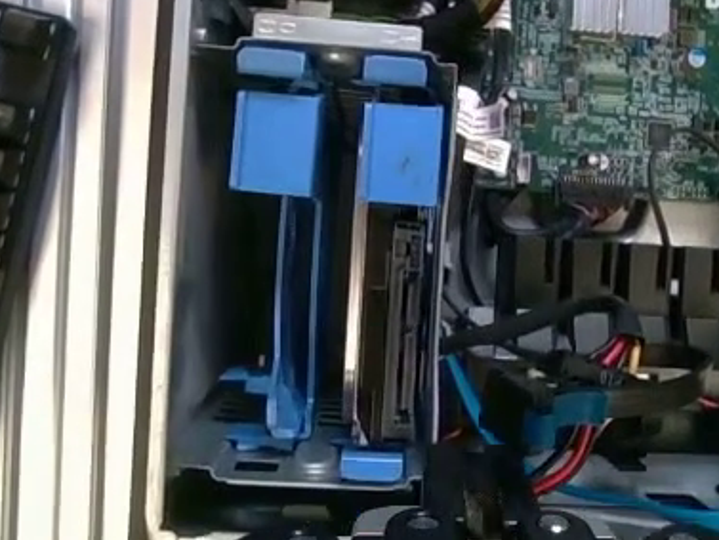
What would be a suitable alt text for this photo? Drive holders sit in a metal bay inside an open computer, with cables and a green circuit board to the right.
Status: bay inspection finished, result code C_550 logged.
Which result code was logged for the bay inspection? The logged result code was C_550.
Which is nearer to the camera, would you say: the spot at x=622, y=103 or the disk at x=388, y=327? the disk at x=388, y=327
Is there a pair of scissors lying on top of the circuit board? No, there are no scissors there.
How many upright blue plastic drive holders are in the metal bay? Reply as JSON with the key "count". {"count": 2}
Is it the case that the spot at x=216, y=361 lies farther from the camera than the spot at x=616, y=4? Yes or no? no
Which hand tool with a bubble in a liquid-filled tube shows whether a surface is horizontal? A spirit level shows whether a surface is horizontal.
